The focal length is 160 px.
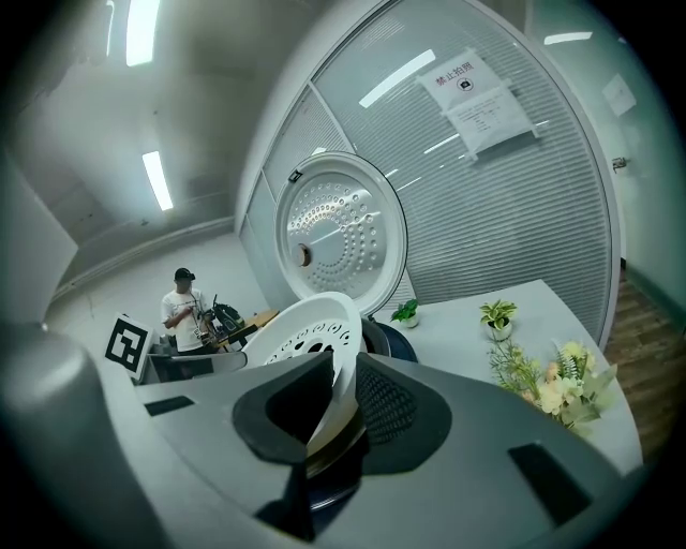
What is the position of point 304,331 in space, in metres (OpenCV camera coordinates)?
(-0.045, 0.074, 0.197)

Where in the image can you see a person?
(184, 306)

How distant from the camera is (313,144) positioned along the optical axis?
3.608ft

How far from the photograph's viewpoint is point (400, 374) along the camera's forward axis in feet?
0.231

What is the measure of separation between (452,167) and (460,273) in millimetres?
538

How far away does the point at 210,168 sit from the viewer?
6.950ft

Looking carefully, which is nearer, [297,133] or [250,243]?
[297,133]

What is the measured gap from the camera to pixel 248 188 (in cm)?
220.6

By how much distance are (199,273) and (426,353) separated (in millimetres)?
3922

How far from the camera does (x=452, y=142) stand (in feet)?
1.771

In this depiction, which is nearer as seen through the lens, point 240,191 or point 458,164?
point 458,164

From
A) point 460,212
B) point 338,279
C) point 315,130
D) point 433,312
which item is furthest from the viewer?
point 315,130

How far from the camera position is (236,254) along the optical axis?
126.17 inches

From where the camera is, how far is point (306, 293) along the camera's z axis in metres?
0.328

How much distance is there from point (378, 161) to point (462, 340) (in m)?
0.972

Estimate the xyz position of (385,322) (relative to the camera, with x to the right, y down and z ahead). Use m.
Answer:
(0.191, 0.206, 0.660)

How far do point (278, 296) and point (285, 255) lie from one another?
2645mm

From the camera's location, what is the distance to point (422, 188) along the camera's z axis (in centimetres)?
73.5
